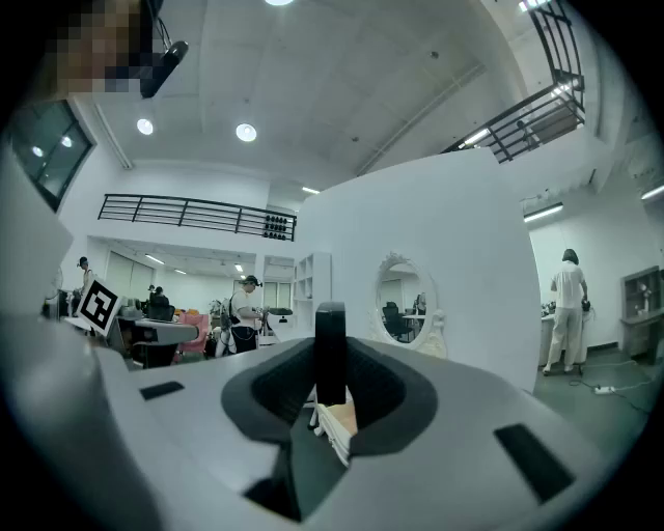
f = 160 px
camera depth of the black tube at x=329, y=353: 0.10 meters
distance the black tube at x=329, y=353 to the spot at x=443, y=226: 1.04 meters
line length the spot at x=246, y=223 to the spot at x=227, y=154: 2.46 meters
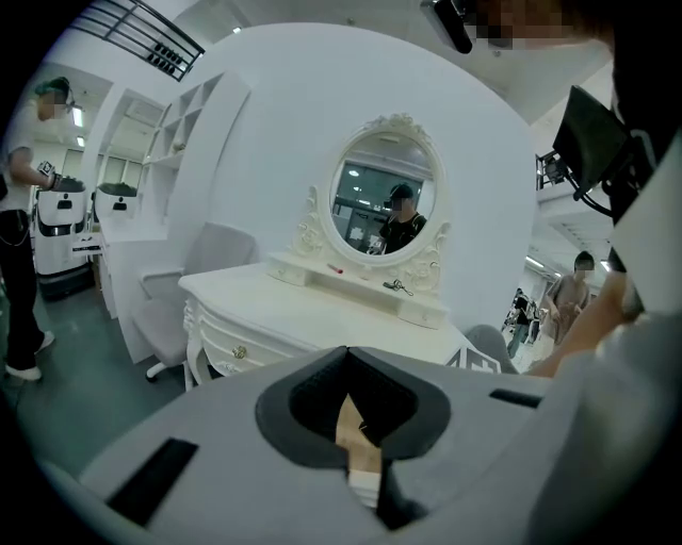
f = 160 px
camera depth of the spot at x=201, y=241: 0.80 meters
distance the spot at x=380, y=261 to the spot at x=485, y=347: 0.66 meters
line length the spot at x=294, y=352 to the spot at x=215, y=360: 0.28 meters
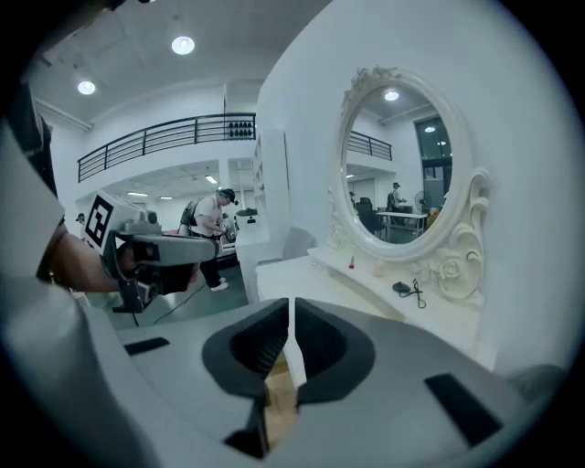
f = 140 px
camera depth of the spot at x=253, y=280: 1.41 meters
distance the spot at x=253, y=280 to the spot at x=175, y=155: 3.51 meters
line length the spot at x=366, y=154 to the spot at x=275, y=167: 1.03 meters
